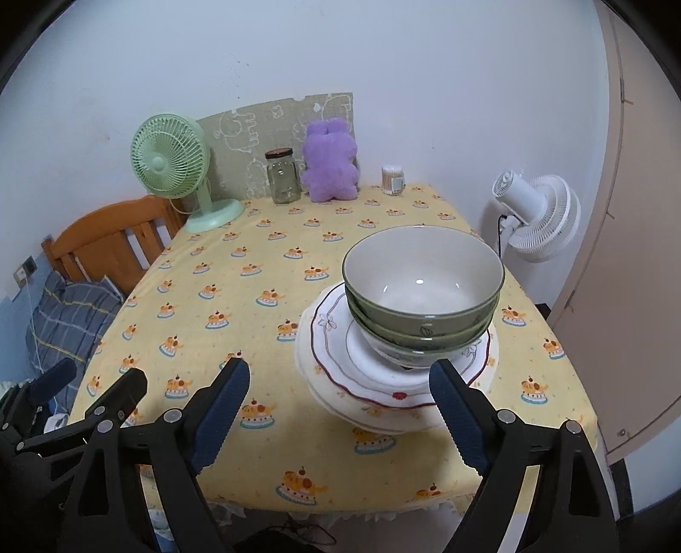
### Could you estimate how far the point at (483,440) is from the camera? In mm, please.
63 mm

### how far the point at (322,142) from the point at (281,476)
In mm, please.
648 mm

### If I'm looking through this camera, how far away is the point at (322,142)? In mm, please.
564 mm

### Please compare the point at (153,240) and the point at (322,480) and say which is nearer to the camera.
the point at (322,480)

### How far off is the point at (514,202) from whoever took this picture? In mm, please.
559 mm

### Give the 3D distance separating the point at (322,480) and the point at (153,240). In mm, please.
910 mm

